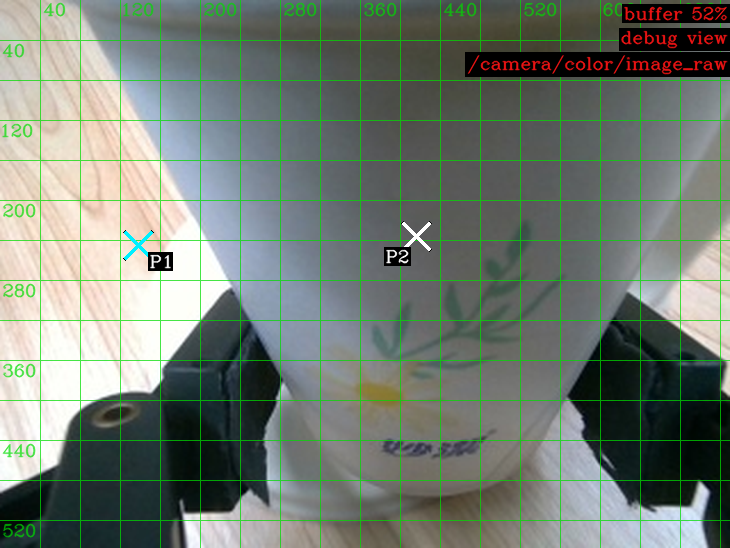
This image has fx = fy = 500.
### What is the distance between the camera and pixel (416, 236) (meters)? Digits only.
0.04

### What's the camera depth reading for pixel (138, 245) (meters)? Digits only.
0.15

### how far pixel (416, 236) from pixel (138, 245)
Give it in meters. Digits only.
0.13

